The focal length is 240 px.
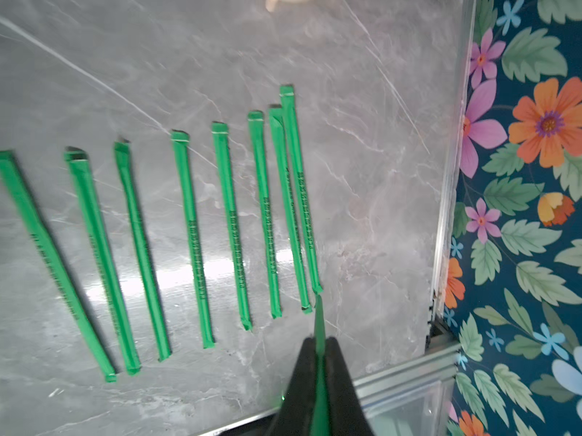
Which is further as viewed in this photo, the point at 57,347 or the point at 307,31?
the point at 57,347

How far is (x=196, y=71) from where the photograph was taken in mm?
225

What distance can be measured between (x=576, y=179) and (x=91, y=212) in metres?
0.481

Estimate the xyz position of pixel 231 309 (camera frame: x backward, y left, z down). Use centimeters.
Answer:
(-30.6, 7.0, 10.2)

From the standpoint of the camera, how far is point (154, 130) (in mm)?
234

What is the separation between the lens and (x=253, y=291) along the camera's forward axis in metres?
0.305

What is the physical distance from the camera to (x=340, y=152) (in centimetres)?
27.2

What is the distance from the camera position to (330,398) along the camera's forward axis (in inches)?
2.61

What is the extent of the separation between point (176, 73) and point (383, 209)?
259mm

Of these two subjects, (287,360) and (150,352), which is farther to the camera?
(287,360)

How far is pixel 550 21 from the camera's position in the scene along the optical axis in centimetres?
22.8

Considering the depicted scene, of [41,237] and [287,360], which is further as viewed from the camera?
[287,360]

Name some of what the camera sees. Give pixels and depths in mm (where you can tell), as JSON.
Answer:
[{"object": "laid straws", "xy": [195, 241], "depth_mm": 267}, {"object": "straw", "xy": [318, 321]}]

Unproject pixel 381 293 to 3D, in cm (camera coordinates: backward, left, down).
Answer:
(-34.6, -13.3, 10.1)

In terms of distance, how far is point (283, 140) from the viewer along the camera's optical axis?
25.4cm

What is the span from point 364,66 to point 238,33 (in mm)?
127

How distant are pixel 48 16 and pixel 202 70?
4.24 inches

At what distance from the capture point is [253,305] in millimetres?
311
